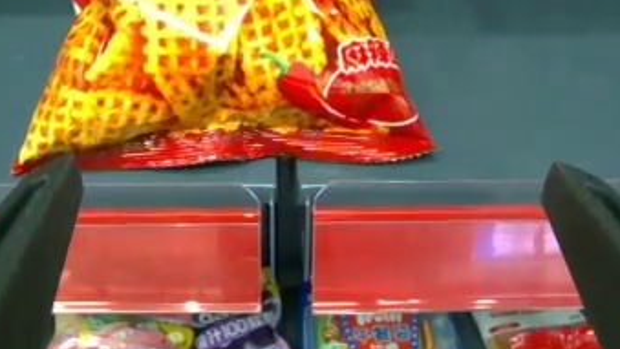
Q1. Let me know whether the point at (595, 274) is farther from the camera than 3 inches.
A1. Yes

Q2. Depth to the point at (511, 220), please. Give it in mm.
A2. Approximately 217 millimeters

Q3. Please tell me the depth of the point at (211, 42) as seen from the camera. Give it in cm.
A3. Approximately 19.5 centimeters

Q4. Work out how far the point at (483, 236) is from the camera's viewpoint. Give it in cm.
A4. Approximately 22.0 centimeters

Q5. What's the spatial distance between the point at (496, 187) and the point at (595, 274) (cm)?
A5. Approximately 11.6 centimeters

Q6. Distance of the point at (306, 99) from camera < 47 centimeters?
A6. Yes

